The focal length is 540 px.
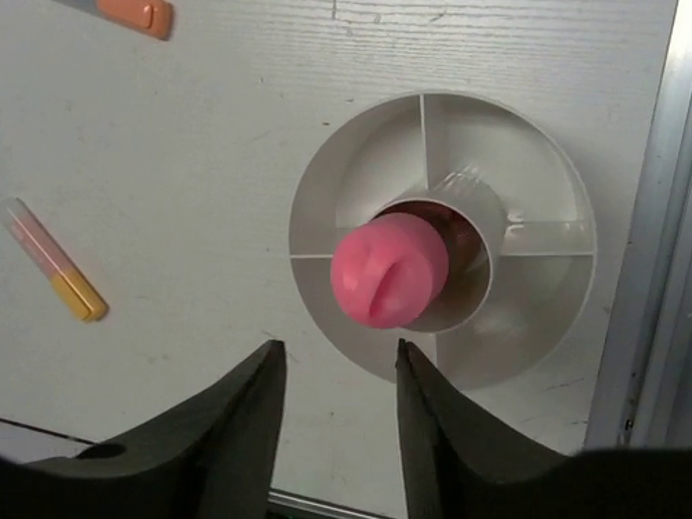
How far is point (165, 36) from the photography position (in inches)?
14.66

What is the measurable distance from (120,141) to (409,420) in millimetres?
366

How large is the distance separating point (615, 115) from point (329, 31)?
0.577ft

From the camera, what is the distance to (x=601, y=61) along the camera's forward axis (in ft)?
0.98

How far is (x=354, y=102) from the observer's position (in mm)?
347

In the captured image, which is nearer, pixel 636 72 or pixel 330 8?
pixel 636 72

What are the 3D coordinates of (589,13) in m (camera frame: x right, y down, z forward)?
(0.132, -0.133, 0.294)

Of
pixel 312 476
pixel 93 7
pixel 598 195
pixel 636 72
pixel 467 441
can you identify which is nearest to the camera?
pixel 467 441

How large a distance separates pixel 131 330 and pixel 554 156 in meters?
0.35

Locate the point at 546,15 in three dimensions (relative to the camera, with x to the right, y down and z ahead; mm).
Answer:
(110, -134, 301)

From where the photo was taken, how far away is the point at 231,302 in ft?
1.36

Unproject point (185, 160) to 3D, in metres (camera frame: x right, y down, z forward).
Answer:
(-0.114, -0.070, 0.395)

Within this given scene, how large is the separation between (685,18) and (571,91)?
66mm

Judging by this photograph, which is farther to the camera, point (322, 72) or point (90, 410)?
point (90, 410)

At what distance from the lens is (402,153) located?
12.12 inches

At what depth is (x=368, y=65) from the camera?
338 millimetres

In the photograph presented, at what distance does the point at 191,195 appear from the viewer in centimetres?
40.1

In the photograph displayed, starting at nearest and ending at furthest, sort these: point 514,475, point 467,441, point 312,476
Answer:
point 514,475 < point 467,441 < point 312,476

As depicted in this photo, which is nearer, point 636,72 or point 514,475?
point 514,475

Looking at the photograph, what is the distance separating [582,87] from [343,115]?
0.14 metres

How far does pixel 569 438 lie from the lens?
14.05 inches

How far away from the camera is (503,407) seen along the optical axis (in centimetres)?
36.7

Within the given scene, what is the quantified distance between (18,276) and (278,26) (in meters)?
0.32
